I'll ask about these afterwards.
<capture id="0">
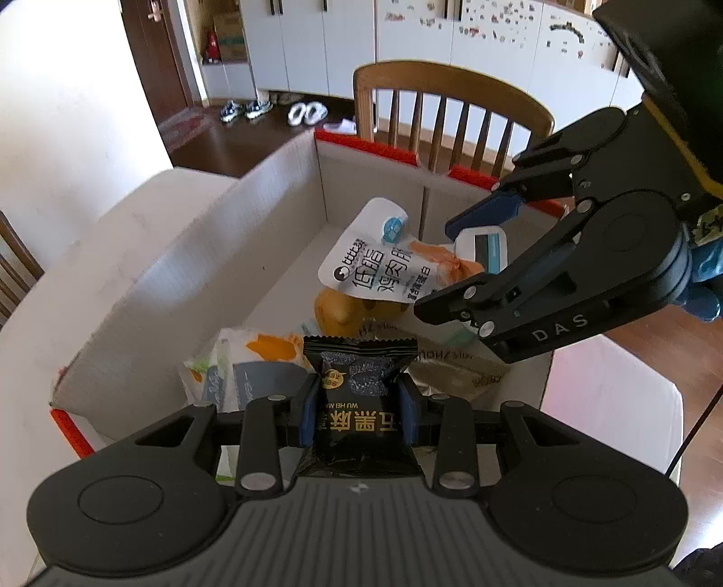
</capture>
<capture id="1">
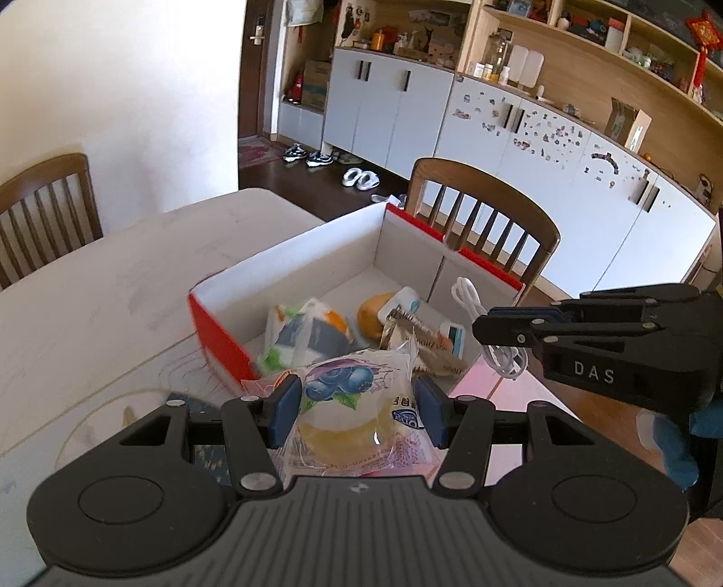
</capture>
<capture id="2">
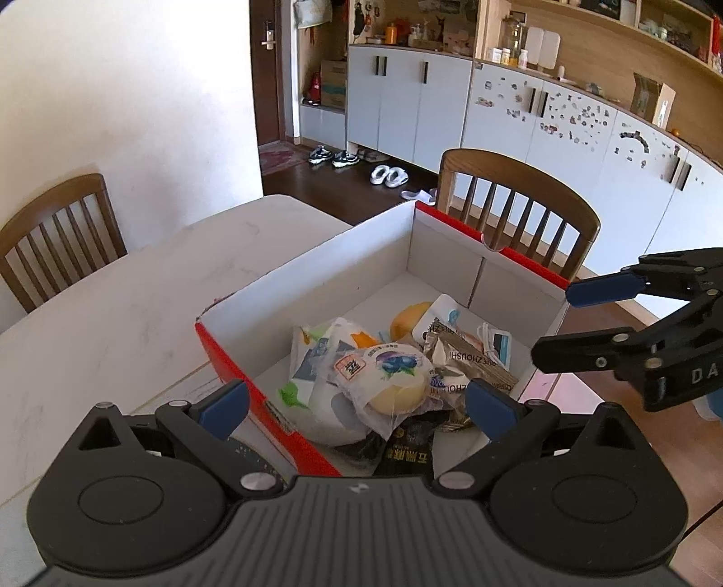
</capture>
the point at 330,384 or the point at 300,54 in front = the point at 330,384
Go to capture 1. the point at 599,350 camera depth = 11.0 cm
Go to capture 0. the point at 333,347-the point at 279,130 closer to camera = the point at 333,347
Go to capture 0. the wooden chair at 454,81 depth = 53.1 cm
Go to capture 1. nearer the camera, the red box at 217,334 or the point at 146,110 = the red box at 217,334
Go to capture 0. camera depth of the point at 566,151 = 12.2 cm
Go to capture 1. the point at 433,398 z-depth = 10.8 cm
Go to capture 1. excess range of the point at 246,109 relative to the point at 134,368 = 201.5 cm
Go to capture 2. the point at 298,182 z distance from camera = 222.9 cm
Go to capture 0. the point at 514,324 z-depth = 10.4 cm
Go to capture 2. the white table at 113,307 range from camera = 35.8 cm
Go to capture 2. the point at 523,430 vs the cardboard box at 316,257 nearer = the point at 523,430
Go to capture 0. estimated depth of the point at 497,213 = 17.2 cm
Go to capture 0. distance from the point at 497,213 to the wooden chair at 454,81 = 52.9 cm
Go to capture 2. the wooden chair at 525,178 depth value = 69.5 cm
